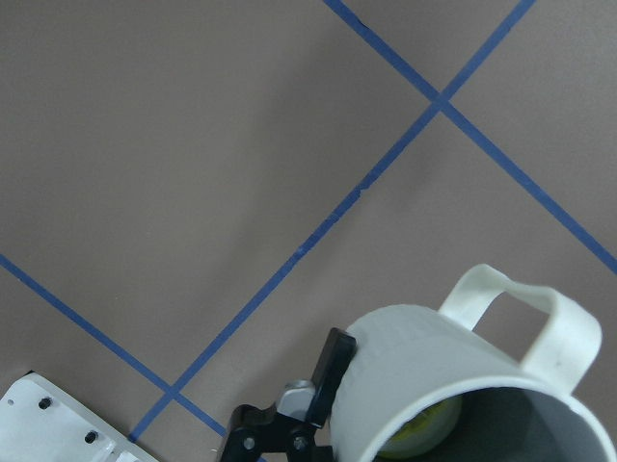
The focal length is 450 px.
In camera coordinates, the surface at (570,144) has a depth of 40 centimetres.
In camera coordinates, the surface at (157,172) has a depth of 42 centimetres.
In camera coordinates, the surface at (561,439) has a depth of 17 centimetres.
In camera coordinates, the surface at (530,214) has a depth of 41 centimetres.
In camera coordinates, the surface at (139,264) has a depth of 44 centimetres.
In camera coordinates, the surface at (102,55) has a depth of 40 centimetres.
